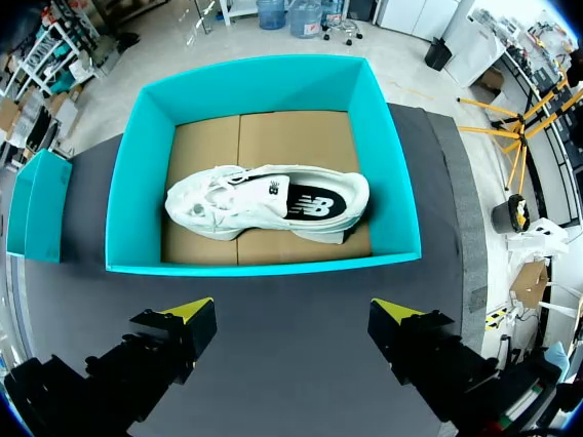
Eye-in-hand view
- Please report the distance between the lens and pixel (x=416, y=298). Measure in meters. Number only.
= 0.314
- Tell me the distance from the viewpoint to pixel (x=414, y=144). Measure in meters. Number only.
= 0.374
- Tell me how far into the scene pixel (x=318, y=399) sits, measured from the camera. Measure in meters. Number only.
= 0.278
